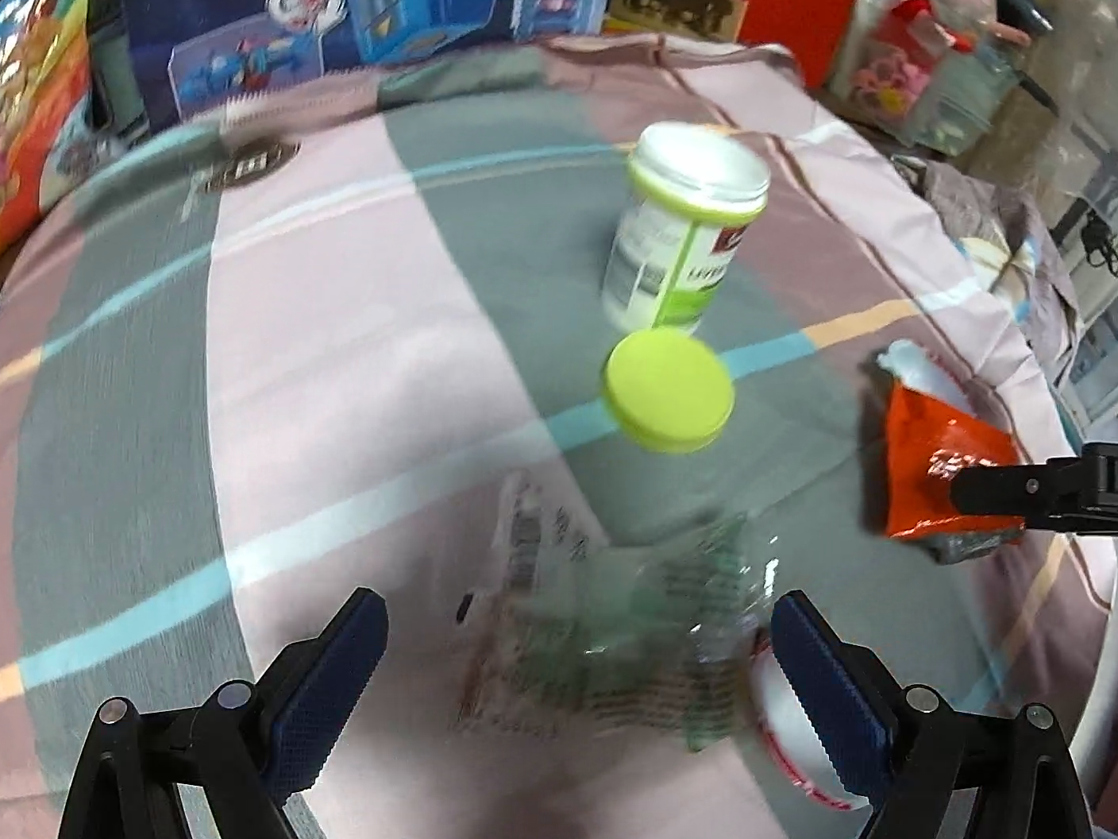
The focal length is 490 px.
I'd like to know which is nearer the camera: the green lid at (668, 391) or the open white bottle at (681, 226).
The open white bottle.
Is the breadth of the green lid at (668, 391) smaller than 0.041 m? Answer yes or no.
No.
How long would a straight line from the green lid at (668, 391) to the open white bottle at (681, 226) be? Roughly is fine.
6 cm.
